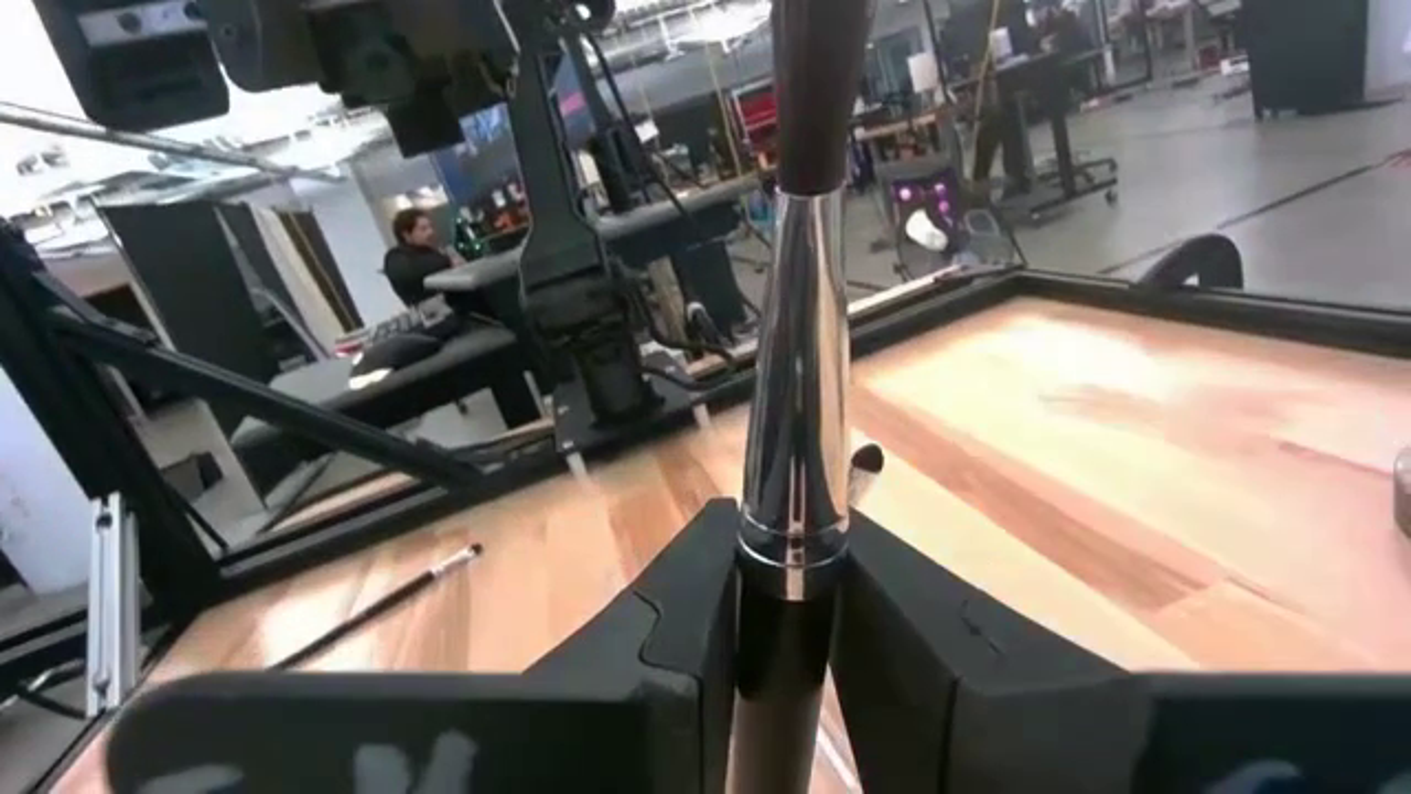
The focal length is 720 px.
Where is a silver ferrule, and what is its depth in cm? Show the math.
Location: (796, 451)
Edge pixels: (754, 390), (844, 397)
Apparent span = √((844 - 754)² + (397 - 390)²) = 90 px
Physical span ≈ 1.0 cm
Depth = focal length · physical span / apparent span = 720 · 1.0 / 90 = 8.0 cm
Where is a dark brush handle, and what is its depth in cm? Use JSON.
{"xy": [821, 113], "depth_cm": 6.5}
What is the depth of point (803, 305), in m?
0.07
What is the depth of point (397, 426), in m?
0.89
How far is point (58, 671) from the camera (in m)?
0.52
